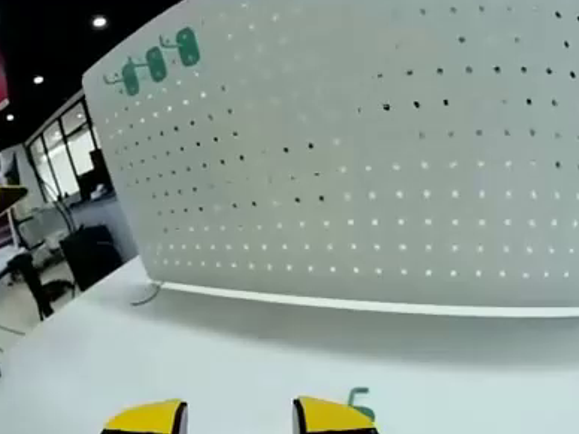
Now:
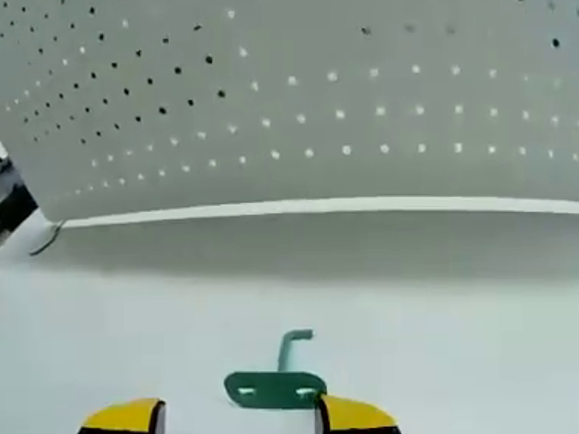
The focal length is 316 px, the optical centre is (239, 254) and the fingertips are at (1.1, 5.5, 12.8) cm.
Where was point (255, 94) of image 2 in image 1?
[346, 203]
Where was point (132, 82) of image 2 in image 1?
[252, 184]
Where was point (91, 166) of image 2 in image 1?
[200, 240]
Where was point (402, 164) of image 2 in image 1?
[438, 282]
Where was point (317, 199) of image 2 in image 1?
[375, 301]
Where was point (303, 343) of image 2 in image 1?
[361, 396]
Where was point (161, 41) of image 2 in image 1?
[282, 149]
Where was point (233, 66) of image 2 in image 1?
[332, 180]
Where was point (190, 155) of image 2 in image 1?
[288, 242]
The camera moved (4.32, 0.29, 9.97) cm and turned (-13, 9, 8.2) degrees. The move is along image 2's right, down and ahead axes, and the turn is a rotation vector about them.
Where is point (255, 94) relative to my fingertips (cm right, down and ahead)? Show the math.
Same point in image 1: (346, 203)
Lens distortion: too large to triangulate
Estimated depth ≈ 18.9 cm
Right of the camera ≈ 1.1 cm
Down from the camera ≈ -10.5 cm
From the fingertips = (right, down, depth) - fingertips = (1.1, -10.5, 18.9) - (1.1, 5.5, 12.8) = (0.0, -16.0, 6.1) cm
Would the fingertips close on that exact spot? no
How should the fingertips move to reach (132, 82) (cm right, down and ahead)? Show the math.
Same point in image 1: (252, 184)
Lens distortion: too large to triangulate
Estimated depth ≈ 20.7 cm
Right of the camera ≈ -8.2 cm
Down from the camera ≈ -13.2 cm
From the fingertips = (right, down, depth) - fingertips = (-8.2, -13.2, 20.7) - (1.1, 5.5, 12.8) = (-9.3, -18.7, 7.9) cm
Would the fingertips close on that exact spot? no
